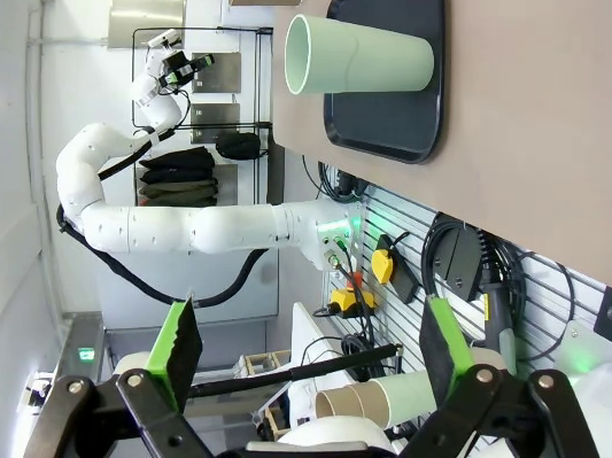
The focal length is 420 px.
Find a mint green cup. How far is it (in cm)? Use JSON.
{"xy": [333, 56], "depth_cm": 40.5}
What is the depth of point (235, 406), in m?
3.226
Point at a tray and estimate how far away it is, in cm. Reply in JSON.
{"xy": [396, 125], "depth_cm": 54.5}
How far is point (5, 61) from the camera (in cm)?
282.2
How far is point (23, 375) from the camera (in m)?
2.776
